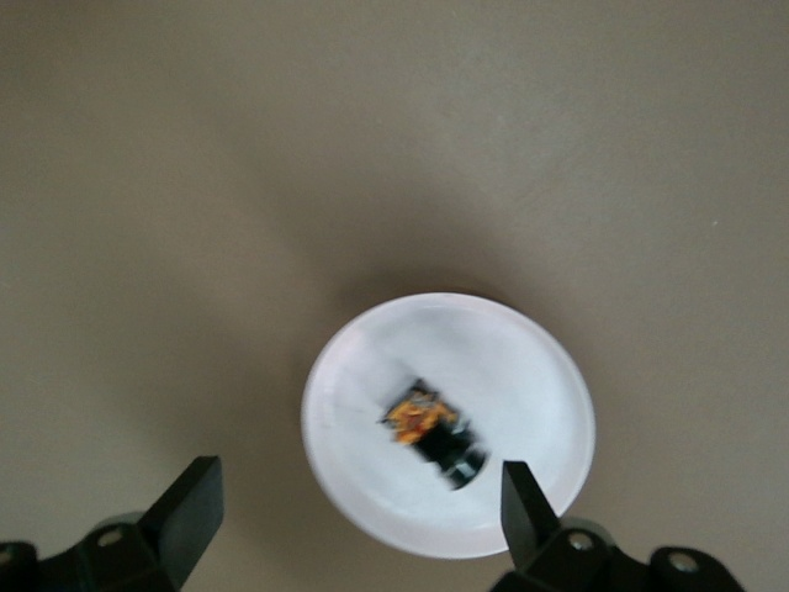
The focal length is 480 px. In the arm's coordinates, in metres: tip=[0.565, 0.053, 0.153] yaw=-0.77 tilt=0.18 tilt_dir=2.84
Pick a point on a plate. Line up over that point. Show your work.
Plate: pixel (517, 370)
Where the gripper would land: (415, 343)
Gap right in the image ~ 0.066 m
Gap up in the image ~ -0.016 m
Image right, in the arm's axes = (cos(yaw), sin(yaw)) = (cos(-0.77), sin(-0.77)) = (0.718, -0.696)
Image up, in the arm's axes = (-sin(yaw), cos(yaw)) = (0.696, 0.718)
Move = gap right * image right + gap up * image up = 0.066 * (0.718, -0.696) + (-0.016) * (0.696, 0.718) = (0.036, -0.057) m
Goal = tip + move = (0.565, 0.053) + (0.036, -0.057) = (0.601, -0.004) m
Distance to move = sqrt(0.036**2 + (-0.057)**2) = 0.067 m
Already lined up (within 0.02 m)? 0.067 >= 0.02, so no
